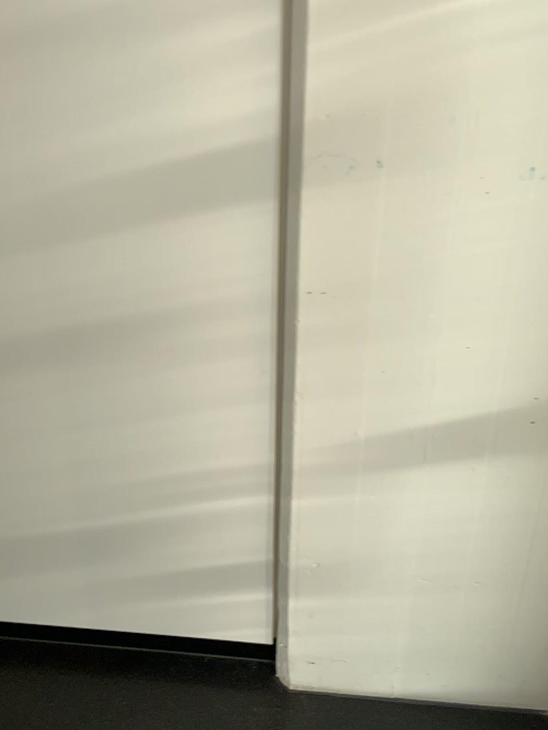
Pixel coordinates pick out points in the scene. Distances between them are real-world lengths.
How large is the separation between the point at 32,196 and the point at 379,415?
24.8 inches

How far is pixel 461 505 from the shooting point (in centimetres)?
152

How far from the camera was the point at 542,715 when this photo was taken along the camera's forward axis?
173 cm

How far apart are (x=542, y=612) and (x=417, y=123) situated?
35.5 inches

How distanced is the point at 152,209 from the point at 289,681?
0.97 metres

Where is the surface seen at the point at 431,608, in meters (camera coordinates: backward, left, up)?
(-1.64, -0.28, -0.44)

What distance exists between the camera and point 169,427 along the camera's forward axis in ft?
5.11

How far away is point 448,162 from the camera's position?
1.25 meters

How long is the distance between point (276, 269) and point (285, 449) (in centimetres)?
32

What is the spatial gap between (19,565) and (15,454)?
27 cm

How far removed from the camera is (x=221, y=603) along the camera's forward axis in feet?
5.75

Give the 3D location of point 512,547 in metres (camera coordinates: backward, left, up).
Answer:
(-1.55, -0.41, -0.31)

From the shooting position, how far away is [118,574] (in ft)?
5.71

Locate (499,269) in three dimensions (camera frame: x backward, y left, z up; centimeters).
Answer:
(-131, -32, 13)

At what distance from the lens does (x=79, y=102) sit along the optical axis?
4.26 feet

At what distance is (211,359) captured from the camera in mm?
1487

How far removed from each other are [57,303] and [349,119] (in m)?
0.55

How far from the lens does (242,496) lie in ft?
5.31
